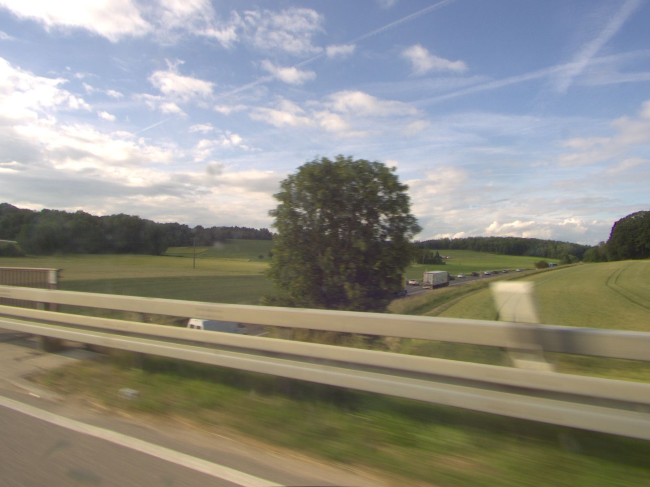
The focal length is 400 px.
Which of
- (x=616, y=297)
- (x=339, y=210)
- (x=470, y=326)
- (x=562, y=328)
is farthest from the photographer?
(x=616, y=297)

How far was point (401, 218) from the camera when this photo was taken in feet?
80.2

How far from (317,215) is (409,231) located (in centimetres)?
631

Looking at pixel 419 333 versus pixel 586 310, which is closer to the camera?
pixel 419 333

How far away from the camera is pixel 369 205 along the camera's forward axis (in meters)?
25.0

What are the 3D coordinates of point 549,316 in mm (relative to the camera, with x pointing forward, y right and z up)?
(45065, 24870, -7802)

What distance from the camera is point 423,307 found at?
5891cm

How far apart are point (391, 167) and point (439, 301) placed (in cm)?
4710

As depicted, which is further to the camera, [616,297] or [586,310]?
[616,297]

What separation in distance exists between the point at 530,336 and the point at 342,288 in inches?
804

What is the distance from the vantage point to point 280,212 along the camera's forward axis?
23.9 m

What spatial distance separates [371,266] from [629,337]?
23818mm

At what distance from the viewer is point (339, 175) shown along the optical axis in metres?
24.8

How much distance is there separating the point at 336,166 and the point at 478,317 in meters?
30.6

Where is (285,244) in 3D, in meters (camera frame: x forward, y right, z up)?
(24.59, -2.45, -0.06)

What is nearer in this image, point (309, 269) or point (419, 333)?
point (309, 269)

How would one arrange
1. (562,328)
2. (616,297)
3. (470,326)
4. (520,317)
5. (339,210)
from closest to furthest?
(339,210)
(562,328)
(470,326)
(520,317)
(616,297)

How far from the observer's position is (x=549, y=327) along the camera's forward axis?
38.2m

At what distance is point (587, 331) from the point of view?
3586 centimetres

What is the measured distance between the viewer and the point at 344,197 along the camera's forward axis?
23588 mm

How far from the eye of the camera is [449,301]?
67.7m

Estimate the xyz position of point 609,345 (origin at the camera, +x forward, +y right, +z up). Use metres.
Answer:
(29.90, 20.91, -7.20)

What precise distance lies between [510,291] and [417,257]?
203 feet
